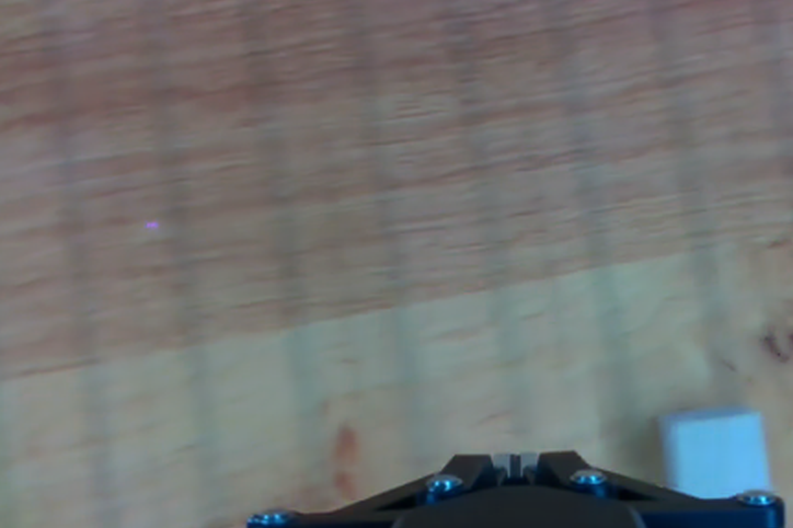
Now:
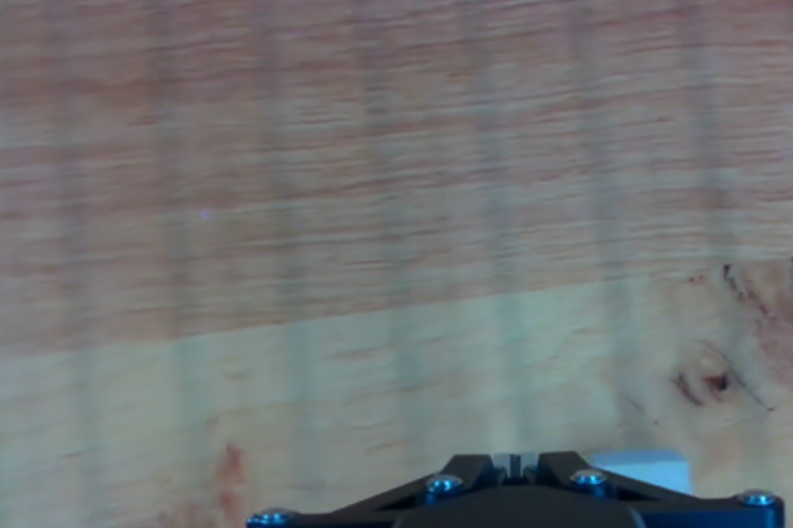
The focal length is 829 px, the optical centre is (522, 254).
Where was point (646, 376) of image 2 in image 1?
[738, 336]
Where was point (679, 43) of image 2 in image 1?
[750, 21]
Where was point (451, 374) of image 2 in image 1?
[555, 345]
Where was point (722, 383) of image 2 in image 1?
out of view
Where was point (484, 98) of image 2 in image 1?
[568, 83]
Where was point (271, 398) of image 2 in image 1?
[386, 378]
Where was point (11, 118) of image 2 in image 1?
[111, 126]
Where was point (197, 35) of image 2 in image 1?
[288, 37]
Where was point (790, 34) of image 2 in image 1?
out of view
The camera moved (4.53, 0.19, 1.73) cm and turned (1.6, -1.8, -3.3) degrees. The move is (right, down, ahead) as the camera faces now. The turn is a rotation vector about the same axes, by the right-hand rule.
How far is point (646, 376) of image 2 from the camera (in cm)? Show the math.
In image 1: (738, 336)
Lens distortion: small
Without the rotation = (738, 336) rotated by (-1.6, 1.8, 3.3) degrees = (761, 373)
Shift in x = 761 - 646 = 115 px
Pixels from centre = 761 - 522 = 239 px
Depth = (focal length * move right - pixels from centre * move ahead) / shift = (829 * 4.53 - 239 * 1.73) / 115 = (3755.37 - 413.47) / 115 = 3341.9 / 115 = 29.1 cm
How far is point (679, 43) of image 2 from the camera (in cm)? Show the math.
In image 1: (750, 21)
Lens distortion: small
Without the rotation = (750, 21) rotated by (-1.6, 1.8, 3.3) degrees = (789, 58)
Shift in x = 789 - 679 = 110 px
Pixels from centre = 789 - 522 = 267 px
Depth = (focal length * move right - pixels from centre * move ahead) / shift = (829 * 4.53 - 267 * 1.73) / 110 = (3755.37 - 461.91) / 110 = 3293.46 / 110 = 29.9 cm
